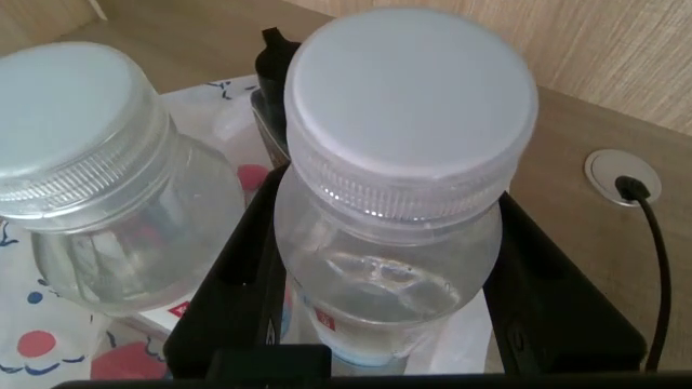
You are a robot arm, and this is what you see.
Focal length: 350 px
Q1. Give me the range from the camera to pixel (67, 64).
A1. Estimated at 9.3 cm.

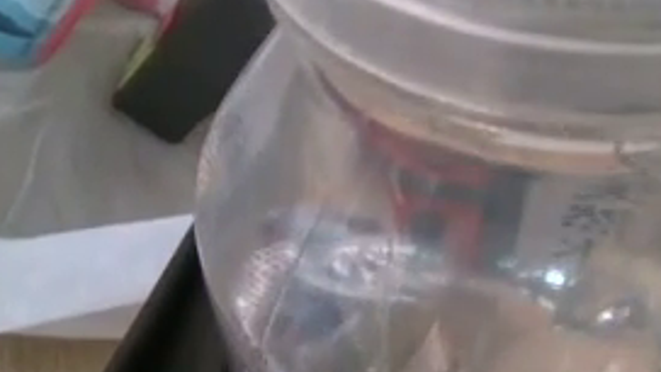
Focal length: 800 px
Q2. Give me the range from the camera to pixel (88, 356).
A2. Estimated at 27.9 cm.

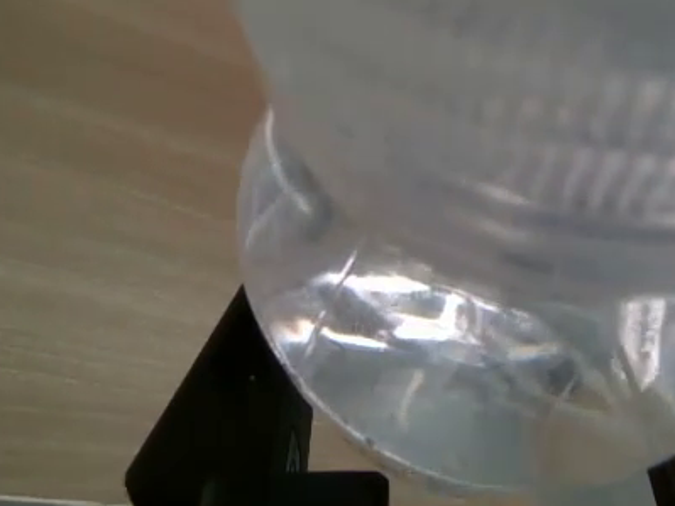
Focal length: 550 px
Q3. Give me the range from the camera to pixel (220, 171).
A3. Estimated at 43.4 cm.

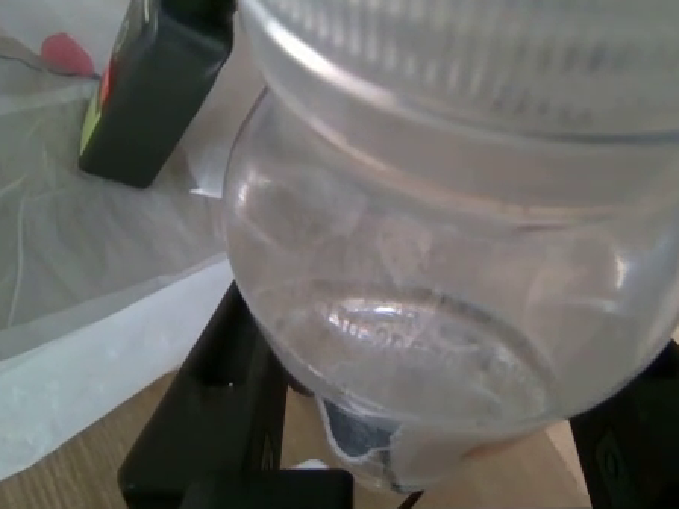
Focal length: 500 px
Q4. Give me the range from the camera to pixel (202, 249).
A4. Estimated at 26.7 cm.

